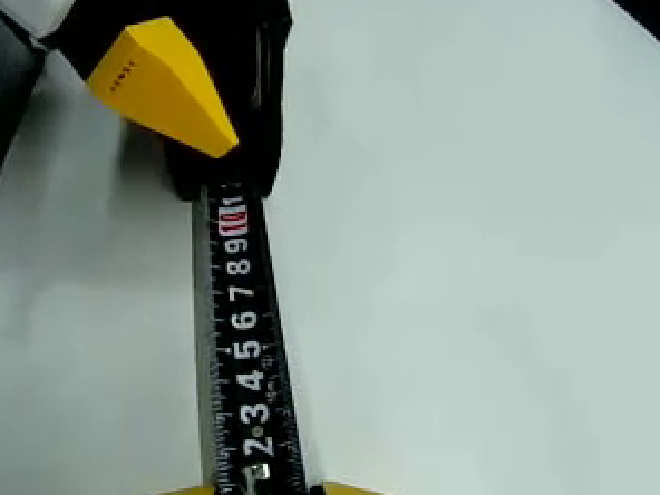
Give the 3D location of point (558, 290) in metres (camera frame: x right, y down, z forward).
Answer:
(0.094, 0.017, 0.178)

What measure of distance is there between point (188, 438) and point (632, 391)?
16.7 cm

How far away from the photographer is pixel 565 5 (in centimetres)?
35.7

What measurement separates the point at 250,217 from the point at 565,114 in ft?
0.657

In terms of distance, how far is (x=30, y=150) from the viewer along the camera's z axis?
190 mm

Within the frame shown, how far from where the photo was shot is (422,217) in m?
0.189

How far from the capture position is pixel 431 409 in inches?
5.73

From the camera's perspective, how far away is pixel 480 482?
0.133 metres

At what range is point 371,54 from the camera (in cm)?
25.4

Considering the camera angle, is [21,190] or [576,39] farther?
[576,39]

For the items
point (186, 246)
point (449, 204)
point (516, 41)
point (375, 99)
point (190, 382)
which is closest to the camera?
point (190, 382)

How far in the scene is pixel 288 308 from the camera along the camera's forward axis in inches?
6.29

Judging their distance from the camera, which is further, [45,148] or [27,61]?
[27,61]

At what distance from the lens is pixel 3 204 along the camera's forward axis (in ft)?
0.558

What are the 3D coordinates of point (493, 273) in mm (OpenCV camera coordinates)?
(65, 10, 179)

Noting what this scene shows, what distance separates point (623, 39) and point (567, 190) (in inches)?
10.22

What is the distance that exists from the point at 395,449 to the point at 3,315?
0.478ft

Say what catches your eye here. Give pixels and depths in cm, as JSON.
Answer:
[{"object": "blade", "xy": [246, 382], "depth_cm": 12.9}, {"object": "case", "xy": [246, 39], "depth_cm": 14.5}]
